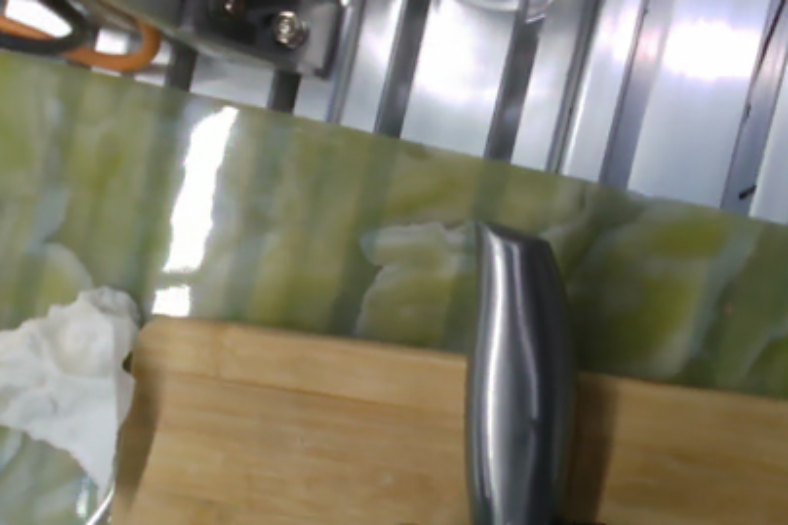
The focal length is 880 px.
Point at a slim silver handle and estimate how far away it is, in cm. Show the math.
Pixel: (521, 363)
Edges: (467, 396), (574, 396)
Size in the image = 574 - 467 = 107 px
Physical size ~ 2.6 cm
Distance from the camera = focal length * physical size / size in the image = 880 * 2.6 / 107 = 21.4 cm
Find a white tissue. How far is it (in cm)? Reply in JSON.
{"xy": [39, 381], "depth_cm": 30.5}
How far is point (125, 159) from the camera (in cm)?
31.9
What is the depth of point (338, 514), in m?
0.28
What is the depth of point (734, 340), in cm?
28.0
